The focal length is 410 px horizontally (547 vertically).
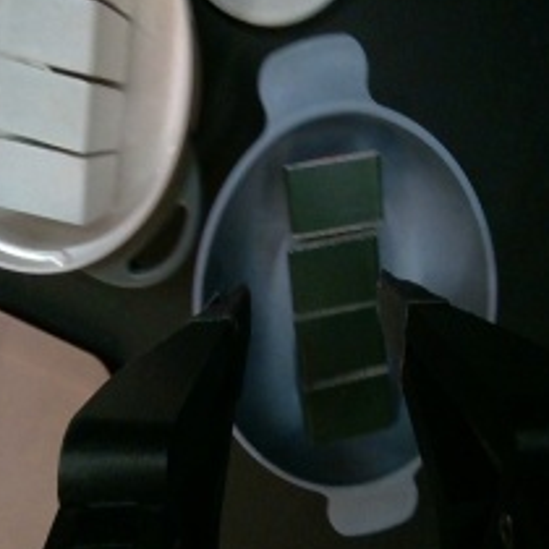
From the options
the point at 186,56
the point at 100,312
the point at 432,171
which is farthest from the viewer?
the point at 100,312

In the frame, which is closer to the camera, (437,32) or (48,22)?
(48,22)

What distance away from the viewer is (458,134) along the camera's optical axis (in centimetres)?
20.1

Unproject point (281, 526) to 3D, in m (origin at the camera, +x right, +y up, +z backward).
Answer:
(0.004, -0.107, -0.237)

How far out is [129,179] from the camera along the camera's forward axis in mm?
189

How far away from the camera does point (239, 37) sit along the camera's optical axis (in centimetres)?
19.4

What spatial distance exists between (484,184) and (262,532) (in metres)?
0.187

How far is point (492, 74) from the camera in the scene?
196mm

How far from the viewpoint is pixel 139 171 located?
0.189 metres

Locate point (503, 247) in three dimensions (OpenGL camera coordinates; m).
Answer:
(0.121, 0.011, -0.211)

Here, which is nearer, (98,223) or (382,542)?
(98,223)

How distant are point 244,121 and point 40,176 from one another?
0.090m

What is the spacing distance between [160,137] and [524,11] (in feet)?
0.597

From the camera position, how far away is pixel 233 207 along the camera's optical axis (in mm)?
165

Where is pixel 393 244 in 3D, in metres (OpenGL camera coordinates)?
(0.058, 0.011, -0.198)

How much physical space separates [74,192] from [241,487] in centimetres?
14.5

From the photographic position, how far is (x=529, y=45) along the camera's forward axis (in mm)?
193

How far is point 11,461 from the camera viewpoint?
0.227 meters

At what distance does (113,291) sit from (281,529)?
0.444ft

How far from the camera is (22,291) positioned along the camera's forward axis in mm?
216

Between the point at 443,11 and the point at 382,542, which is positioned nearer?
the point at 443,11

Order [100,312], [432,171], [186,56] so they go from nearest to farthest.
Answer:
[186,56]
[432,171]
[100,312]

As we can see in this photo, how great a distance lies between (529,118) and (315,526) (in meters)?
0.201
